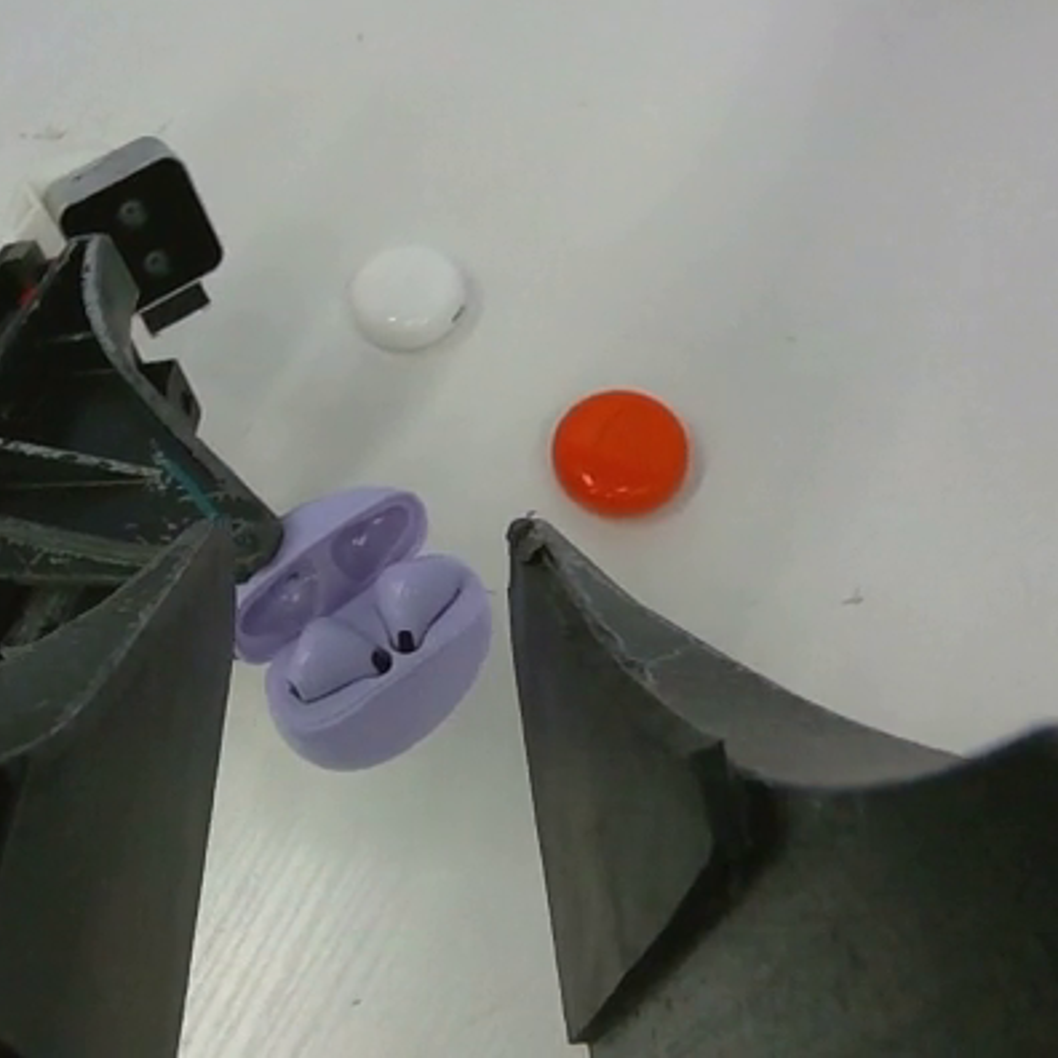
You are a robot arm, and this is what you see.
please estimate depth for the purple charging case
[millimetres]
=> 202 millimeters.
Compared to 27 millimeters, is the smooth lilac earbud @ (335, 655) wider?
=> No.
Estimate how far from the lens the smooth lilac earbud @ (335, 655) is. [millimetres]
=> 193 millimeters.
